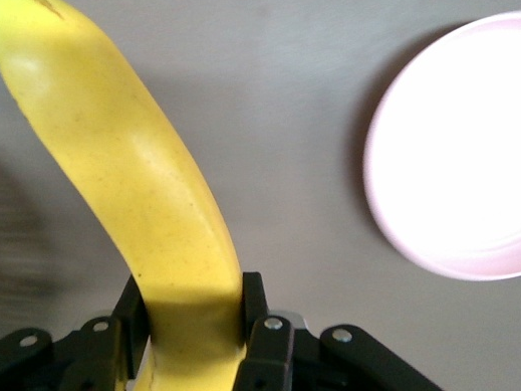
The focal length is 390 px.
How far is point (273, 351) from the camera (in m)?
0.101
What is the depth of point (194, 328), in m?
0.129
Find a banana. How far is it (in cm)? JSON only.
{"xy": [82, 99], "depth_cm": 10.6}
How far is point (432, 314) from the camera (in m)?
0.329
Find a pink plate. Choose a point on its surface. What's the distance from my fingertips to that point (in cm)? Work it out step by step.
Where the fingertips would meet: pixel (196, 293), depth ≈ 16.4 cm
Pink plate: pixel (453, 149), depth ≈ 28.9 cm
Ahead = object depth − fingertip depth = 28.9 − 16.4 = 12.5 cm
Right of the fingertips ≈ 18.4 cm
Down from the fingertips ≈ -6.1 cm
Straight-line distance = √(ahead² + right² + down²) = √(12.5² + 18.4² + (-6.1)²) = 23.1 cm
